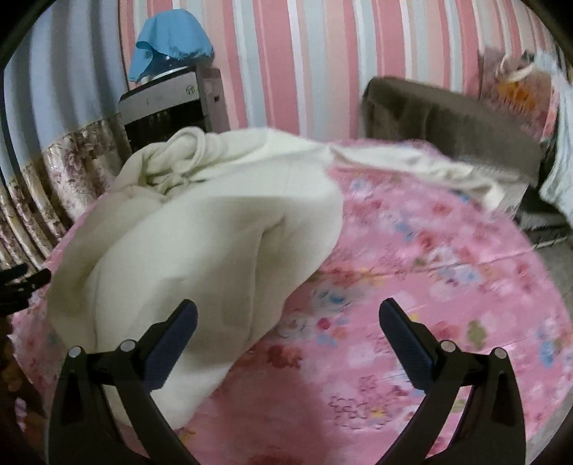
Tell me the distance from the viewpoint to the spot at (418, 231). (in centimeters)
26.3 cm

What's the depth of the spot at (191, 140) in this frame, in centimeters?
36.8 cm

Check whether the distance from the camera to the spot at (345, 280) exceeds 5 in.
yes

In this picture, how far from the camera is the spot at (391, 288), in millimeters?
211 mm

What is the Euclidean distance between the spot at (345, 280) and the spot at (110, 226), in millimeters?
323 mm

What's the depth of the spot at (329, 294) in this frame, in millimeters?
217 mm

